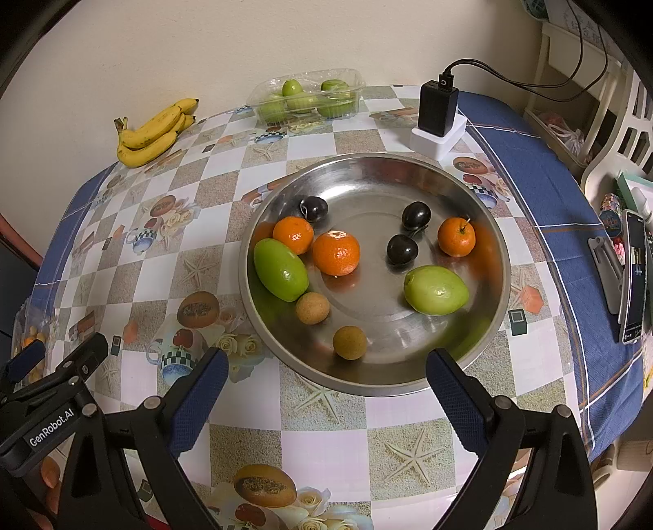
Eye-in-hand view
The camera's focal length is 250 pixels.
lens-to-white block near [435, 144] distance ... 25.8 cm
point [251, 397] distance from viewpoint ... 18.4 cm
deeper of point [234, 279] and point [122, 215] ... Point [122, 215]
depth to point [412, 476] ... 13.7 cm
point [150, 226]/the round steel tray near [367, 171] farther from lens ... Point [150, 226]
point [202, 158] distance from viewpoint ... 34.4 cm
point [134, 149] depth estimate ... 37.5 cm
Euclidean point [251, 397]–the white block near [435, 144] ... 34.1 cm
